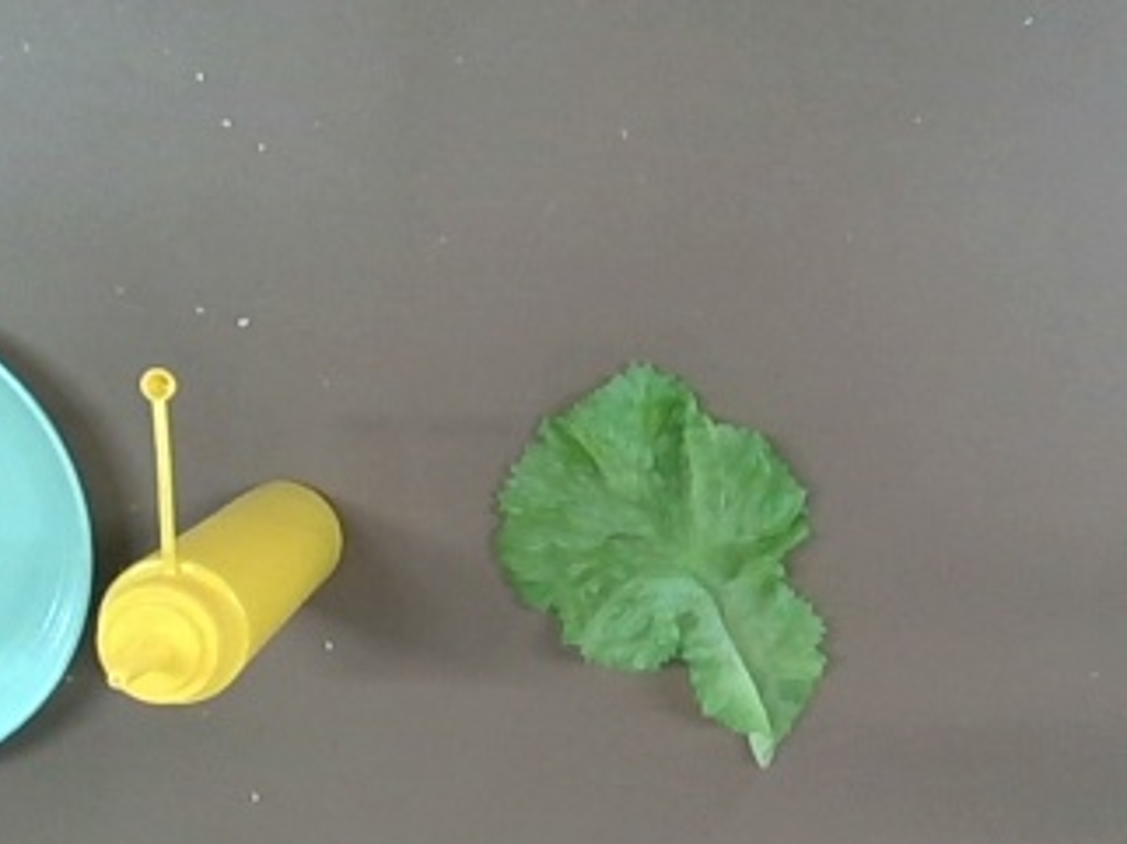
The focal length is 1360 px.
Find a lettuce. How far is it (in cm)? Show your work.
Position in the image: (649, 520)
Edge pixels: (525, 449), (819, 638)
Span in pixels = √((819 - 525)² + (638 - 449)²) = 350 px
Real span ≈ 14.3 cm
Distance = focal length × real span / span in pixels = 1360 × 14.3 / 350 = 55.6 cm
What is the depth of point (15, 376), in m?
0.55
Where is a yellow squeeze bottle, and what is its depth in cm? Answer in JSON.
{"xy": [197, 607], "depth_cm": 41.2}
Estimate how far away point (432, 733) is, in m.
0.57
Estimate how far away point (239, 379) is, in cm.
54.6
